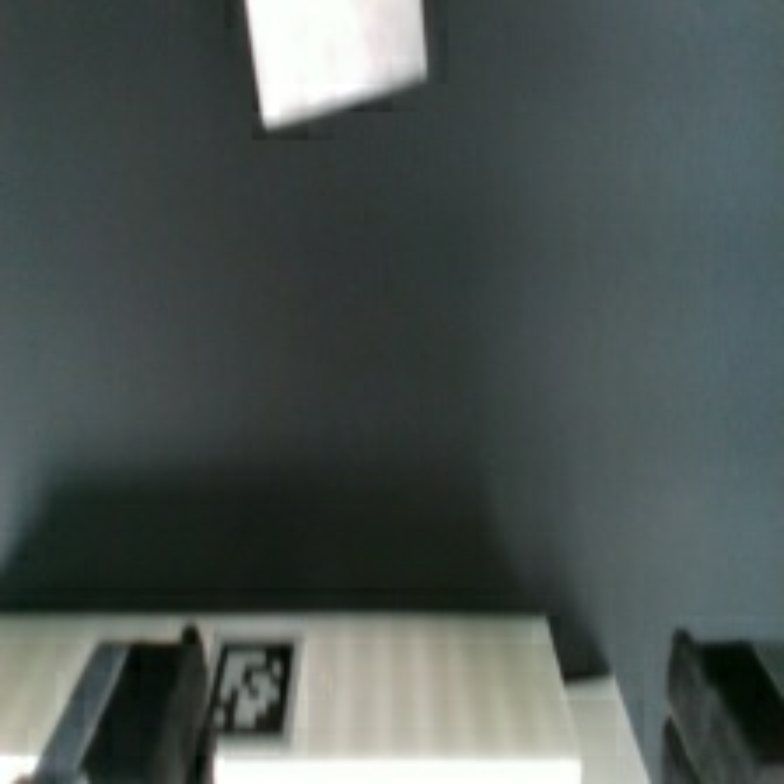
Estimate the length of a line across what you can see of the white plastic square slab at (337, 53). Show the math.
Actual span ≈ 3.0 cm
Edges: (257, 65), (424, 42)
Span in the image = √((424 − 257)² + (65 − 42)²) = 169 px
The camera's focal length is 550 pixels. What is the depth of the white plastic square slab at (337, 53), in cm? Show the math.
Depth = focal length × actual span / span in the image = 550 × 3.0 / 169 = 9.8 cm
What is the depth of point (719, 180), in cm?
13.5
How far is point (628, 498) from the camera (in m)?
0.15
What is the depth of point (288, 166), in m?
0.13
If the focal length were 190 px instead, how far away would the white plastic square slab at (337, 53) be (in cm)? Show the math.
Depth = focal length × actual span / span in the image = 190 × 3.0 / 169 = 3.4 cm
